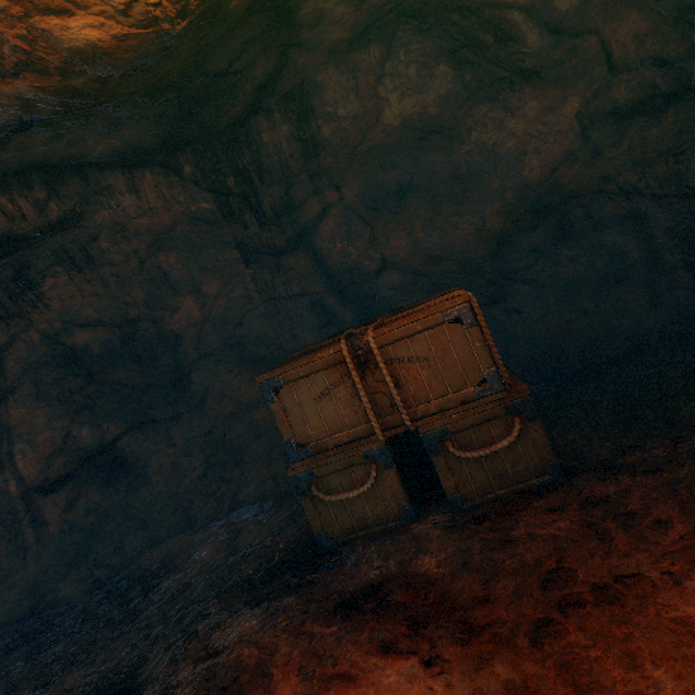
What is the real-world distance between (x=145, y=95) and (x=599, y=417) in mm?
5915

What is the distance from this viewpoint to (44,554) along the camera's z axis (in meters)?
6.69

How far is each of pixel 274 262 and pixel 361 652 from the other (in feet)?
20.3

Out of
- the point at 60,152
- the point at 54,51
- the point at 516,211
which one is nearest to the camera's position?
the point at 54,51

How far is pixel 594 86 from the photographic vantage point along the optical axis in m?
5.82

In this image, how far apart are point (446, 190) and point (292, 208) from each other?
255 centimetres

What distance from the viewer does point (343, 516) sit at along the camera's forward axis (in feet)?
14.9

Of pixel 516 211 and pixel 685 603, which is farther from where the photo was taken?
pixel 516 211

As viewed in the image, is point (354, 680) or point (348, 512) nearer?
point (354, 680)

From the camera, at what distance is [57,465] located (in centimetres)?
697

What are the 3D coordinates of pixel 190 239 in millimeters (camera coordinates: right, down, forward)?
(-2631, -1828, 7884)

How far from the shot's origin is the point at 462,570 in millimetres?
3462

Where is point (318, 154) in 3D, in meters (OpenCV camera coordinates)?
(-0.47, -3.06, 7.29)

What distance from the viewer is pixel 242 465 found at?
705cm

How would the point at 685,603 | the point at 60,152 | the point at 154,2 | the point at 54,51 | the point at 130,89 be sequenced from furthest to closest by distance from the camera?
1. the point at 60,152
2. the point at 130,89
3. the point at 54,51
4. the point at 154,2
5. the point at 685,603

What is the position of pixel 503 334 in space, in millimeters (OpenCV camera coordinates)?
(2440, -239, 7587)

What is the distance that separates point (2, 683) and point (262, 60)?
688cm

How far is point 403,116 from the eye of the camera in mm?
6803

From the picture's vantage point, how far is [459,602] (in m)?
3.18

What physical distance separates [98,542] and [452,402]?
5719mm

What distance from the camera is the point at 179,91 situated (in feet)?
17.5

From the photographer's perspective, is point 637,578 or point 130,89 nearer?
point 637,578

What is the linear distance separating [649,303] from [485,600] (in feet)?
16.7
